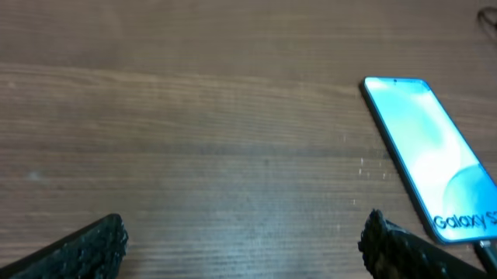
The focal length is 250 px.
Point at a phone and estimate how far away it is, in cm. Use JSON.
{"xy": [451, 187], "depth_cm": 19.2}
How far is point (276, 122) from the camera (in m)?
0.210
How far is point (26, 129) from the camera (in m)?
0.171
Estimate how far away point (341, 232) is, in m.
0.168
